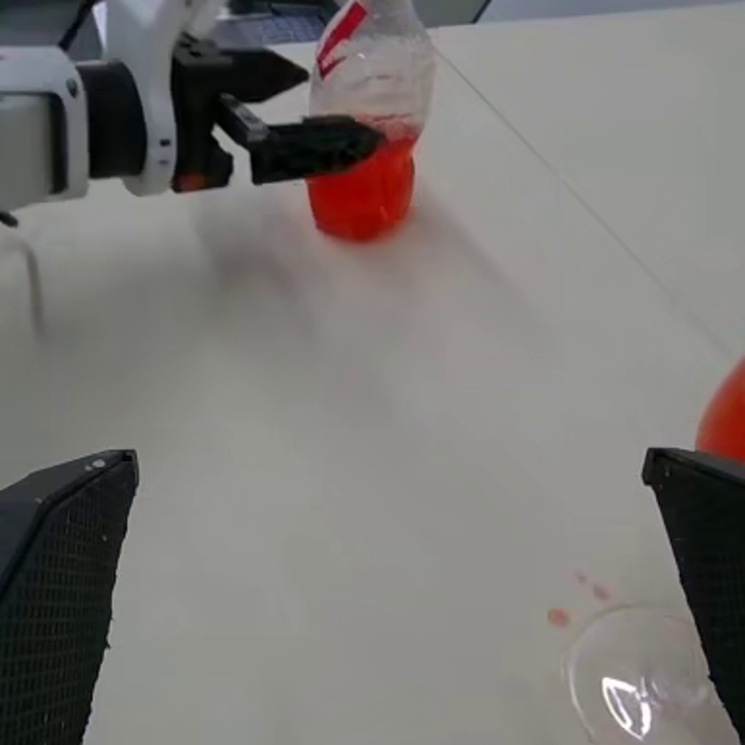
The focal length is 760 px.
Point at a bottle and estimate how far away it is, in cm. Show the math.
Location: (373, 76)
Endpoints: (313, 79), (431, 96)
Apparent size = √((431 − 313)² + (96 − 79)²) = 119 px
Physical size ≈ 6.3 cm
Distance = focal length × physical size / apparent size = 760 × 6.3 / 119 = 40.2 cm
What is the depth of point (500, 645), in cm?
27.2
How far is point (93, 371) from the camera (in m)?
0.359
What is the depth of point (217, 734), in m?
0.246
